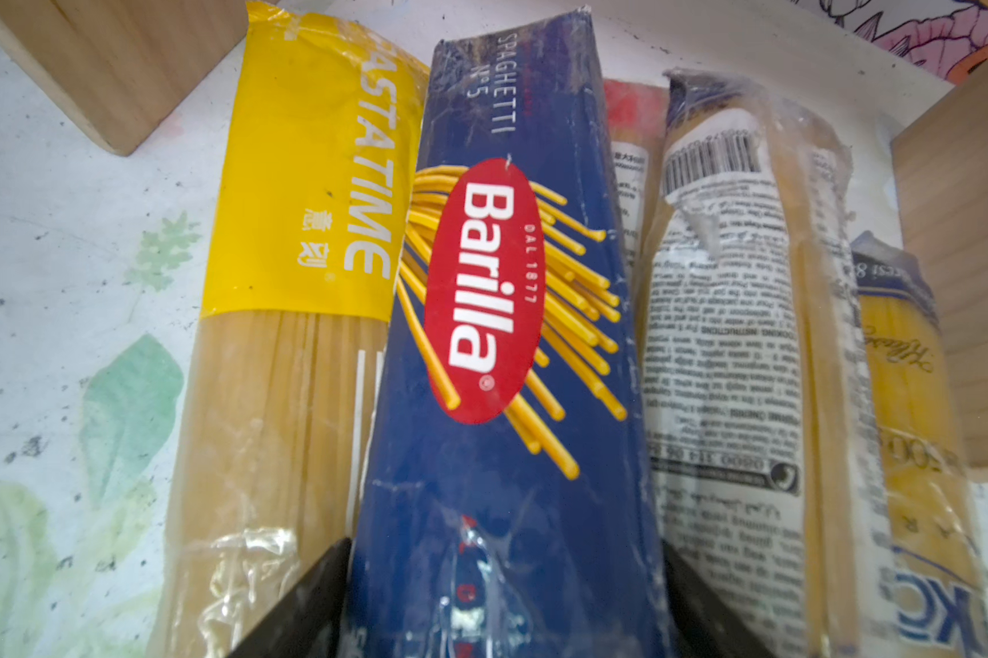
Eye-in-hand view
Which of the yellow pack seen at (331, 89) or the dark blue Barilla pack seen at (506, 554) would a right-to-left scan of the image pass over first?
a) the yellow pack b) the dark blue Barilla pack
b) the dark blue Barilla pack
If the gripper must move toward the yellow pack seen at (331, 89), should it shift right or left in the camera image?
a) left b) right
a) left
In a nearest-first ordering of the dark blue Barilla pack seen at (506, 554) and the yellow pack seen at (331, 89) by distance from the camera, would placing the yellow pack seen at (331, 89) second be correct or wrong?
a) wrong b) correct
b) correct
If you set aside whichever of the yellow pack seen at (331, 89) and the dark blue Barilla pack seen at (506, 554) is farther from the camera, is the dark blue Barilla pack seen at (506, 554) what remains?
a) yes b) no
a) yes
